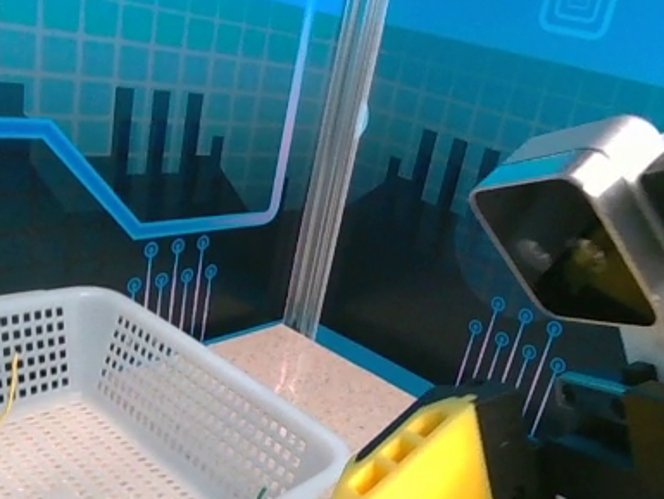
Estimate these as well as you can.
Which one is more in the foreground, the surface at (421, 246) or the surface at (109, 318)?
=> The surface at (109, 318)
Looking at this photo, would you say the surface at (283, 216) is nearer to the camera than the surface at (126, 109)? True or false?
=> False
What depth does the camera see the surface at (532, 130) at in centimeters?
=> 74.7 centimetres
Distance, the surface at (126, 109) to the surface at (283, 216) in centimeters?
=> 28.2 centimetres
Judging from the image, how far is the surface at (175, 178) from the surface at (109, 318) in centimeters?
=> 17.3 centimetres
